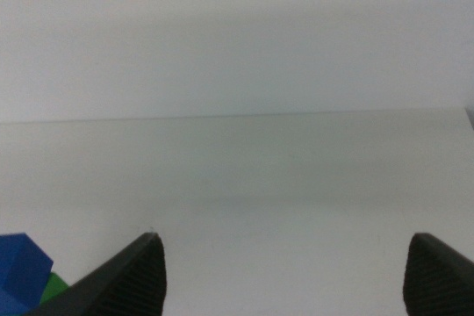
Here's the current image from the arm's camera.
What tool-frame translation puts the tip on the blue cube (millimeters)?
Left 210 millimetres, down 125 millimetres, forward 172 millimetres.
